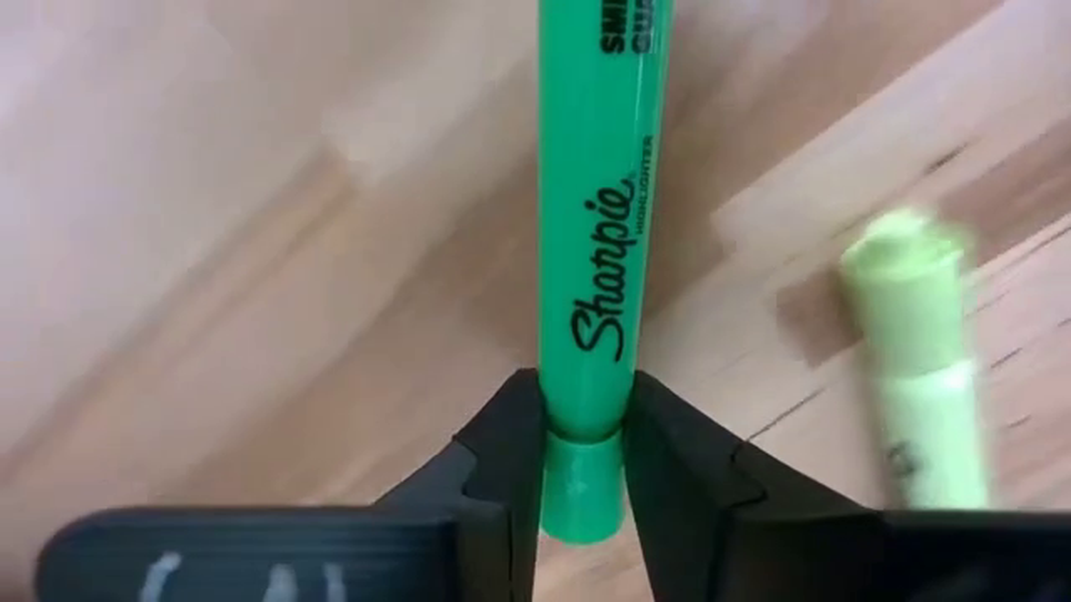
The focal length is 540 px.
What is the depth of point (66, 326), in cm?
11.6
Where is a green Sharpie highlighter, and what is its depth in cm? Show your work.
Pixel: (589, 251)
Edge pixels: (539, 272), (645, 272)
Apparent size = 645 - 539 = 106 px
Actual size ~ 1.7 cm
Distance from the camera = focal length * actual size / apparent size = 540 * 1.7 / 106 = 8.7 cm
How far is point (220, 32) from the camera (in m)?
0.09
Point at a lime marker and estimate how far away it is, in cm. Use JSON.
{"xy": [916, 368], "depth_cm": 10.5}
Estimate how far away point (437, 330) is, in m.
0.12
